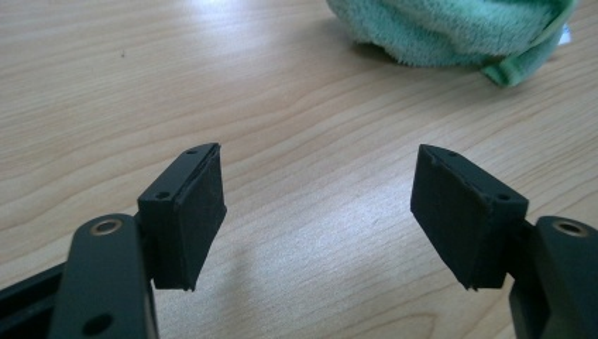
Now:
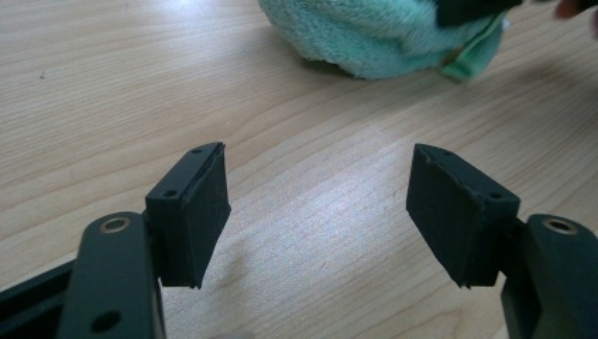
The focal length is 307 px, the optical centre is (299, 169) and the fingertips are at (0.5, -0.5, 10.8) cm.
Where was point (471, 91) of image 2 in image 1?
[508, 91]
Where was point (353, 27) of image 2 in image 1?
[400, 13]
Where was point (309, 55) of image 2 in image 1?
[358, 36]
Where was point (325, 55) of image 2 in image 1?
[372, 37]
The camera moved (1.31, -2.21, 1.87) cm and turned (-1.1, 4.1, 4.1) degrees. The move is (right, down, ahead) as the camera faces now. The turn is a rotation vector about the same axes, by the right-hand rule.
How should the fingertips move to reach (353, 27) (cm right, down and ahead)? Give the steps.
Same point in image 1: (400, 13)
Lens distortion: small
With the camera's turn undone = (400, 13) rotated by (1.1, -4.1, -4.1) degrees = (366, 3)
Parallax in y = 3 - 27 = -24 px
Pixels from centre = 3 - 169 = -166 px
Depth = (focal length * move down - pixels from centre * move ahead) / parallax = (307 * (-2.21) - (-166) * 1.87) / (-24) = (-678.47 - (-310.42)) / (-24) = -368.05 / (-24) = 15.3 cm
Right of the camera = (x - centre x) * depth / focal length = (353 - 299) * 15.3 / 307 = 2.7 cm
Down from the camera = (y - centre y) * depth / focal length = (27 - 169) * 15.3 / 307 = -7.1 cm
From the fingertips = (right, down, depth) - fingertips = (2.7, -7.1, 15.3) - (0.5, -0.5, 10.8) = (2.2, -6.6, 4.5) cm
Is that point where the fingertips would close? no
